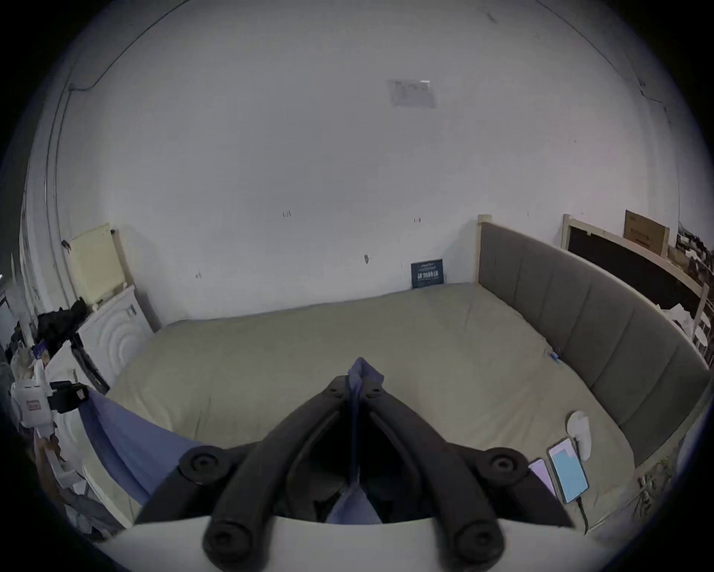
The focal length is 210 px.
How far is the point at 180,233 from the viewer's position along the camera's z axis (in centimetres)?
89.7

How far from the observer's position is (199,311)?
109.5 centimetres

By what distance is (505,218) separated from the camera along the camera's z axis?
94.1 centimetres

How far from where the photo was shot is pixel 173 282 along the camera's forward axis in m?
1.009

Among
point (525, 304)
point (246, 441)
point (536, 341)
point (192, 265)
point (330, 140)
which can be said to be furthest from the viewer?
point (192, 265)

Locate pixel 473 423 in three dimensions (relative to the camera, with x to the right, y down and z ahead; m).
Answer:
(0.276, 0.322, 0.381)

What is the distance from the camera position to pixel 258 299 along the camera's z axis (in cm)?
107.4

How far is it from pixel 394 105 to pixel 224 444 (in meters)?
1.387

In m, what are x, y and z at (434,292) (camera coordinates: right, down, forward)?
(0.374, 0.029, 0.976)

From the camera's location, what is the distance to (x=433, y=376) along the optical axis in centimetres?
54.1

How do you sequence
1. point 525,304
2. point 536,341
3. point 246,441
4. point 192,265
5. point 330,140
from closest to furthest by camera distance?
point 246,441, point 536,341, point 525,304, point 330,140, point 192,265

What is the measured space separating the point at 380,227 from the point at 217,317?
1082mm

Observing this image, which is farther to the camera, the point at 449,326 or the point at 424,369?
the point at 449,326

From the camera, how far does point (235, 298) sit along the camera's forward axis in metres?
1.068

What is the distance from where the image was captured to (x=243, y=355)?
742mm

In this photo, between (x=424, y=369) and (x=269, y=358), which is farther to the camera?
(x=269, y=358)

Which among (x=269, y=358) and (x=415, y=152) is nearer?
(x=269, y=358)

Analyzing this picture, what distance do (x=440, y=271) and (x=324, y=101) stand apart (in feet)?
3.323

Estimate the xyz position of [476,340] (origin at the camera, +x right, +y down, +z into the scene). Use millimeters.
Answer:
(396, 180, 615)

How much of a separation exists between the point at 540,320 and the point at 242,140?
4.675 feet

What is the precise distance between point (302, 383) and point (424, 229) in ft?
2.772

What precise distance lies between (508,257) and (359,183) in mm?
710

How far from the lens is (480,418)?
15.16 inches
